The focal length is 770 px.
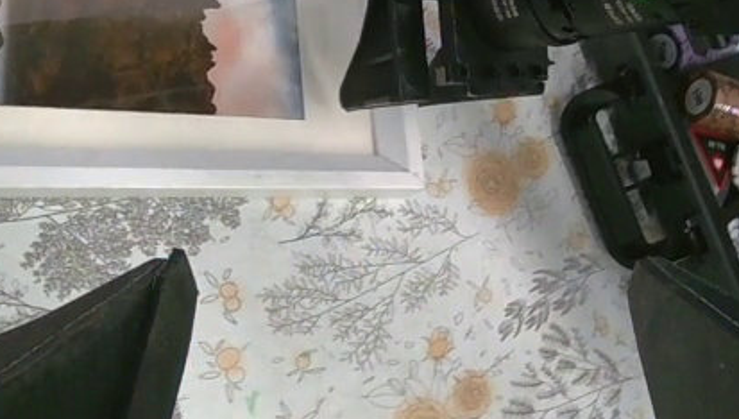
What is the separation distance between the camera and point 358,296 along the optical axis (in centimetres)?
46.9

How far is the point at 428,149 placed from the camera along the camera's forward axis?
0.512m

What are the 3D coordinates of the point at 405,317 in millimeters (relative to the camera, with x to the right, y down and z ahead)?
(23, 66, 480)

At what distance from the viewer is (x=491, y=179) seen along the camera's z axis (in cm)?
52.8

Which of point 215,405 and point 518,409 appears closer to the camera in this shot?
point 215,405

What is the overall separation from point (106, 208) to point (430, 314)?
0.202 meters

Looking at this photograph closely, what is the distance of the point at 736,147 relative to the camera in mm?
565

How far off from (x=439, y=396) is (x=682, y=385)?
1.216ft

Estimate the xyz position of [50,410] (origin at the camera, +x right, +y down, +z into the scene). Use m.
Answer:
(-0.038, 0.024, 0.096)

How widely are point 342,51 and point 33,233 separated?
0.214m

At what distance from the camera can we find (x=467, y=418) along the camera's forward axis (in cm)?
48.4

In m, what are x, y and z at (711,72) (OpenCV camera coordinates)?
(0.246, -0.098, 0.533)

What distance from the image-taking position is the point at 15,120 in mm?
407

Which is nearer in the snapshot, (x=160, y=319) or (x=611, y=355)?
(x=160, y=319)

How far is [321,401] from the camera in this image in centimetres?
44.7

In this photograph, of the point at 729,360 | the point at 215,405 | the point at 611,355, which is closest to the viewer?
the point at 729,360

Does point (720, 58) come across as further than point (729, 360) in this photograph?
Yes

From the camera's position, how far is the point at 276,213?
457 millimetres

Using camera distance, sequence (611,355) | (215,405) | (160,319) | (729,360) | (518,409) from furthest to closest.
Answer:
(611,355) → (518,409) → (215,405) → (160,319) → (729,360)

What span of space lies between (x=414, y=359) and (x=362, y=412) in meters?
0.046

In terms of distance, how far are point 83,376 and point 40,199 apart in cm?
33.0

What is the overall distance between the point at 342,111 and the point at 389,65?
3.57 inches

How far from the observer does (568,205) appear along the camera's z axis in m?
0.553
